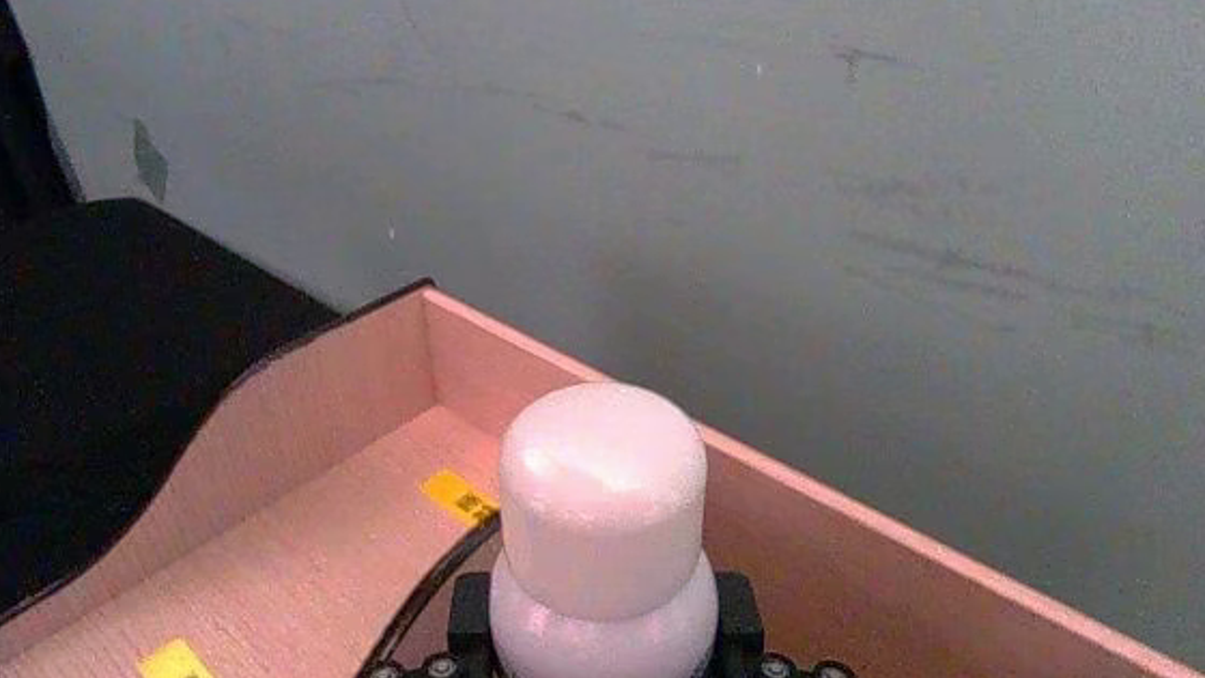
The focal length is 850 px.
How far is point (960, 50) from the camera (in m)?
0.242
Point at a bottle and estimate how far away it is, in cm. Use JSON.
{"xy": [603, 584], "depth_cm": 12.9}
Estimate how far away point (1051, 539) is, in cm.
29.3
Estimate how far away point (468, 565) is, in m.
0.222
